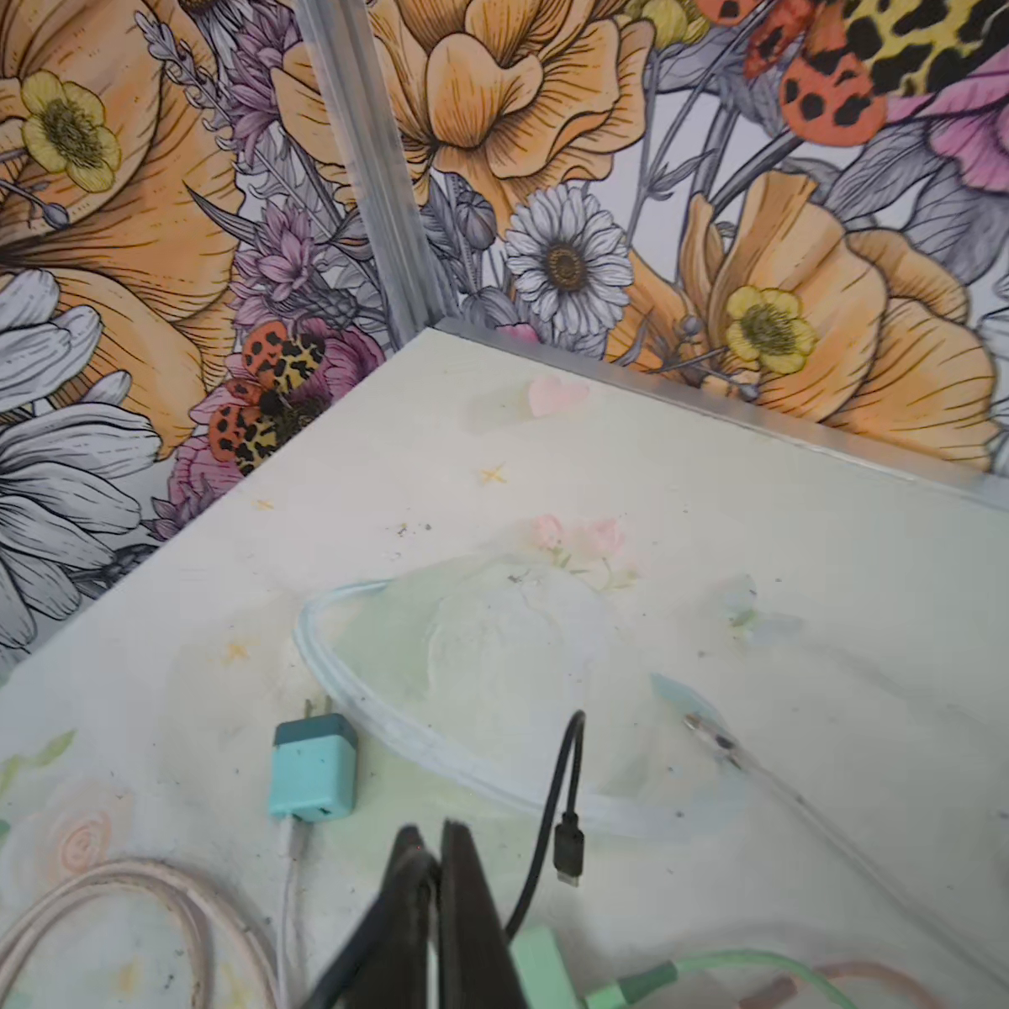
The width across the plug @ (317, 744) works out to 4.5cm.
